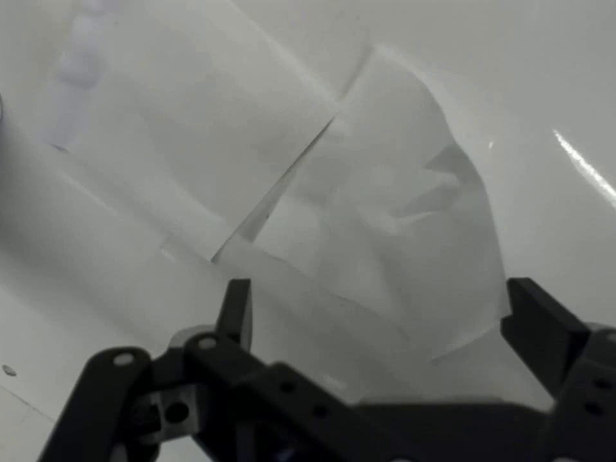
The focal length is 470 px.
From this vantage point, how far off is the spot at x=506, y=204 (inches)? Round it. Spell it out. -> Nine inches.
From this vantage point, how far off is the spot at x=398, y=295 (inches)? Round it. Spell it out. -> Ten inches.
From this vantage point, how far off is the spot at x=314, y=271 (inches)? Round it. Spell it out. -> Eleven inches.
